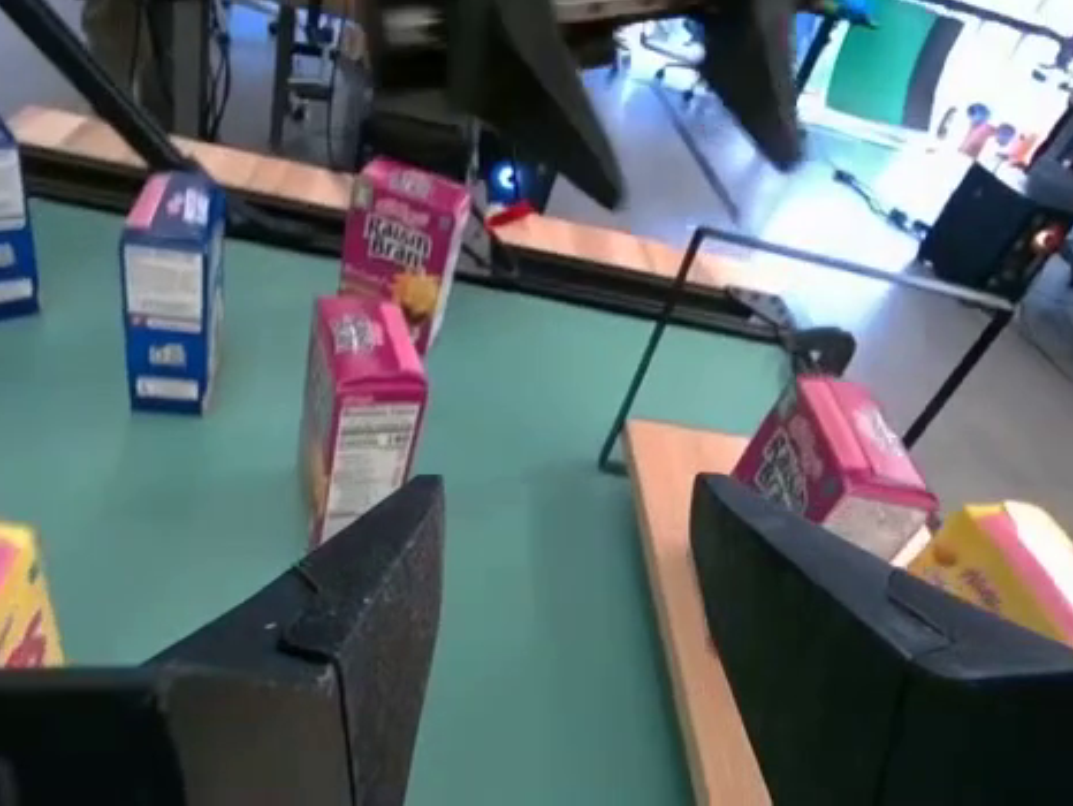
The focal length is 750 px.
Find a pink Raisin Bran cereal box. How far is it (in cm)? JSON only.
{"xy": [825, 461], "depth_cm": 30.0}
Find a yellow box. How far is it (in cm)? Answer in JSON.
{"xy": [1005, 560], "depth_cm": 27.6}
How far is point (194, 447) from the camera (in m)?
0.434
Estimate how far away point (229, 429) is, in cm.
45.3
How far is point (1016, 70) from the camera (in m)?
3.931
